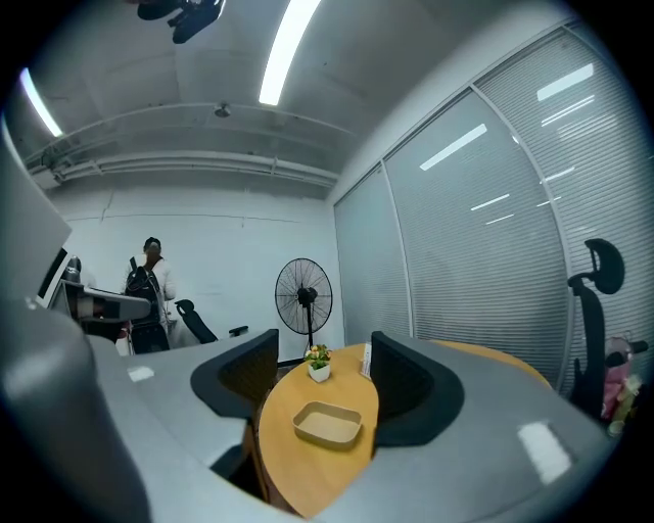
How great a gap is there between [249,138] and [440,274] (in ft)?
9.82

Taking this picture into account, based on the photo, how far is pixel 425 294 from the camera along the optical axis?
3.341ft

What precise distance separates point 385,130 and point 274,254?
1.96 m

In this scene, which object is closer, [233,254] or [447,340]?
[447,340]

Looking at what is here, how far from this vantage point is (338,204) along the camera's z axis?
2.14 metres

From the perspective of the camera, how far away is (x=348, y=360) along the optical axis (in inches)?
26.60

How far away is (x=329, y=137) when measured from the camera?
209.1cm

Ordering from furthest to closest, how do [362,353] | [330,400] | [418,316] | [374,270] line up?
[374,270] → [418,316] → [362,353] → [330,400]

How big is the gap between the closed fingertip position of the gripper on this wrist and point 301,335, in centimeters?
208.9

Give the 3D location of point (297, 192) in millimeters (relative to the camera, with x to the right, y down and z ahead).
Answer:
(-451, -1065, 2342)

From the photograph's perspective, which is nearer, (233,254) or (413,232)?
(413,232)

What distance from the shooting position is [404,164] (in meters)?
1.14

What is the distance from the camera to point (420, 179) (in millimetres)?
1023

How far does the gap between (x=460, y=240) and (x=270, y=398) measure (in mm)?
1252

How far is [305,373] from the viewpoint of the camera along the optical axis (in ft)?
1.87

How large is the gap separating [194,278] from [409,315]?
2318 mm

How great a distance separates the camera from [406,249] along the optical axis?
118.3 cm

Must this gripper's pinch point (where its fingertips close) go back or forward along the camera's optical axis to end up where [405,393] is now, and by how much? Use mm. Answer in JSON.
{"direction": "back", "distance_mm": 53}

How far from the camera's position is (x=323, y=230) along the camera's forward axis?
92.56 inches

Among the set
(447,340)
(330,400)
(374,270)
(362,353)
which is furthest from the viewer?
(374,270)

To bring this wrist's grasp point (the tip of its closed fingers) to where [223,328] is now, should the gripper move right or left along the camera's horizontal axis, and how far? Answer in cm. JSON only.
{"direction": "left", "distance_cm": 123.3}

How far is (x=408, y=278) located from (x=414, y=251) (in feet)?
0.72

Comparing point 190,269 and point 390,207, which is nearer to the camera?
point 390,207

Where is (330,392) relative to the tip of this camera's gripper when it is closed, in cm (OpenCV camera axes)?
(2.2, 40.4, 32.4)

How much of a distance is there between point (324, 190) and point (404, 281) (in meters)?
2.00

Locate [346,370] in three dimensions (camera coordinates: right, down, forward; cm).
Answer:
(9.0, 48.0, 58.0)

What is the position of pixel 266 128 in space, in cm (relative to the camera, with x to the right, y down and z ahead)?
(-82.5, -180.8, 168.0)
